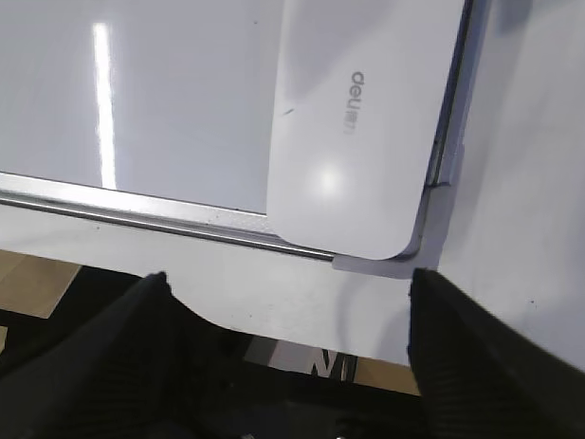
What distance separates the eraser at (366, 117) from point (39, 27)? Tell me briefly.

Just about 167 millimetres.

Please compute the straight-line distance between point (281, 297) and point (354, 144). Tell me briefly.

roughly 115 millimetres

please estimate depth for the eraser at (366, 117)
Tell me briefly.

About 170 millimetres from the camera.

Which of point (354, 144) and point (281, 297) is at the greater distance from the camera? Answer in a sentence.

Point (281, 297) is the farther one.

